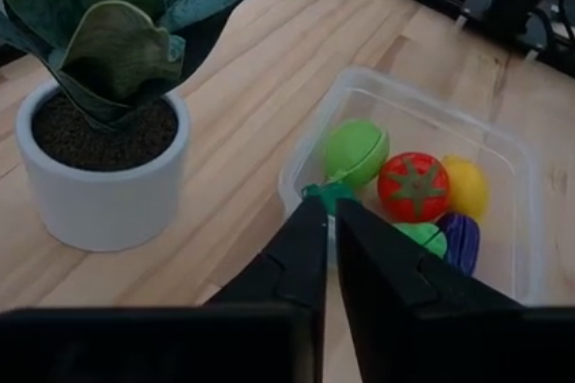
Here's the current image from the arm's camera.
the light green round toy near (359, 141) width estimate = 53 mm
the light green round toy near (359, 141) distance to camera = 352 mm
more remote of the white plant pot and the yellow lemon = the yellow lemon
